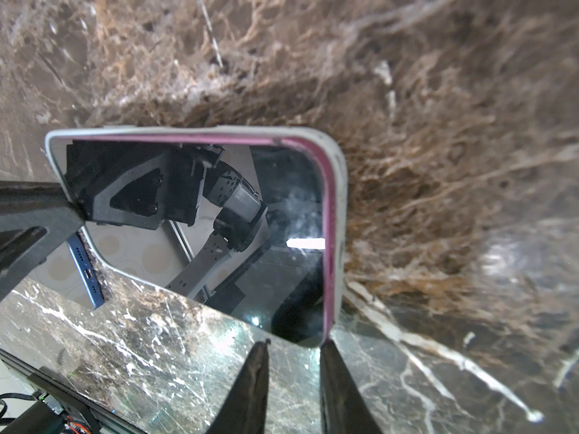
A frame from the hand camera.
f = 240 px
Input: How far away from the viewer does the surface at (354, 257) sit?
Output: 0.087 meters
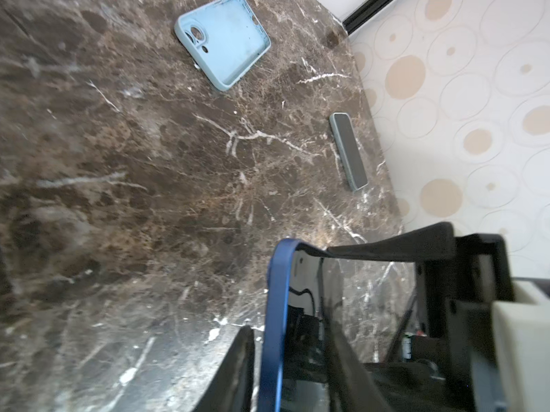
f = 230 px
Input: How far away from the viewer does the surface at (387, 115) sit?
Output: 0.682 meters
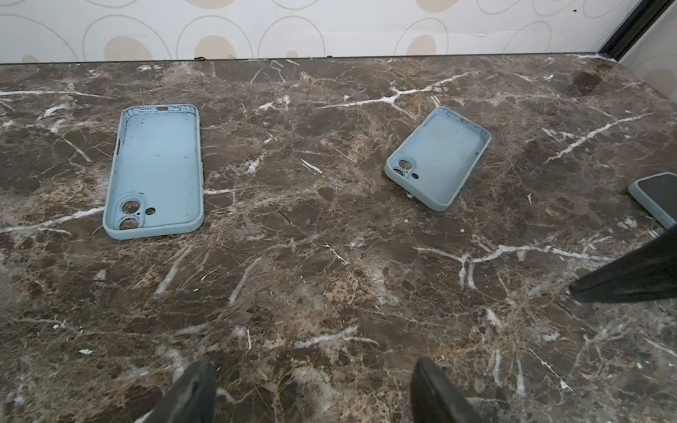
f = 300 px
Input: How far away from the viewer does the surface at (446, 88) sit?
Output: 0.444 meters
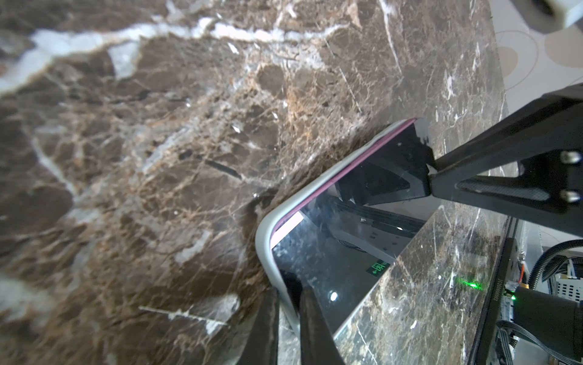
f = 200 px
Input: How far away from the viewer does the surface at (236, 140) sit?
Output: 0.092 meters
